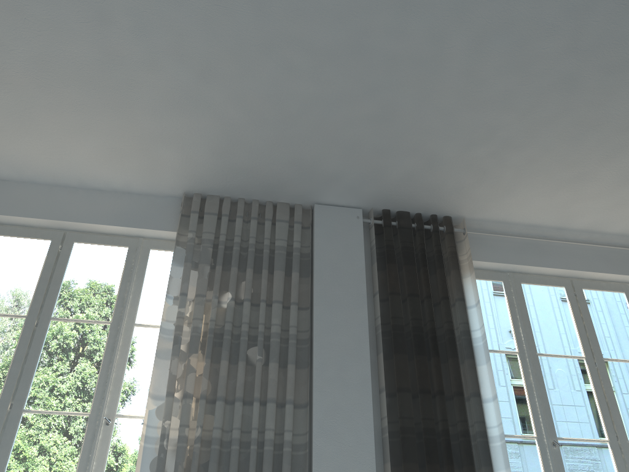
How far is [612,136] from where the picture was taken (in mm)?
3583

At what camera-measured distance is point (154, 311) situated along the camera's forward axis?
12.2ft

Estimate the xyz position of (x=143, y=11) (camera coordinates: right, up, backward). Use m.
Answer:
(-0.90, 1.21, -2.85)

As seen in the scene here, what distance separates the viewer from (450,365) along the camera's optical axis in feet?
11.9

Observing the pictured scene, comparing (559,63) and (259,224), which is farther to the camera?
(259,224)

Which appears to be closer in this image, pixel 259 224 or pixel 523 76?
pixel 523 76

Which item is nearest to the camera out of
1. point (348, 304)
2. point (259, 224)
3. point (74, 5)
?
point (74, 5)

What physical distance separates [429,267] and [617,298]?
165 cm

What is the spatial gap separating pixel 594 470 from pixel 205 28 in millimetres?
3689

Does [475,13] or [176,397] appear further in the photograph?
[176,397]

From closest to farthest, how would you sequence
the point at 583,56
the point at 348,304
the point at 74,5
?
the point at 74,5 → the point at 583,56 → the point at 348,304

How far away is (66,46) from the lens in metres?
3.03

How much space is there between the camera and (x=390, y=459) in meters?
3.33

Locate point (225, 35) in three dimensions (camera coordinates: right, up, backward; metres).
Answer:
(-0.49, 1.13, -2.97)

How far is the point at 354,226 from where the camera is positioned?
4.13m

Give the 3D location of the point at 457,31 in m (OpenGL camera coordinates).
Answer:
(0.77, 1.14, -2.94)

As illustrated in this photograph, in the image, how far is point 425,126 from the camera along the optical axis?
353 cm

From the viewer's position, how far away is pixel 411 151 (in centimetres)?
372

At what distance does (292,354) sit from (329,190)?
4.17ft

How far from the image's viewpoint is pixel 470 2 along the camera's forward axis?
110 inches

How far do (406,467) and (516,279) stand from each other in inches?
74.8

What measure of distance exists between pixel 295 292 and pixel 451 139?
147 centimetres

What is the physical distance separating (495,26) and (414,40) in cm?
43
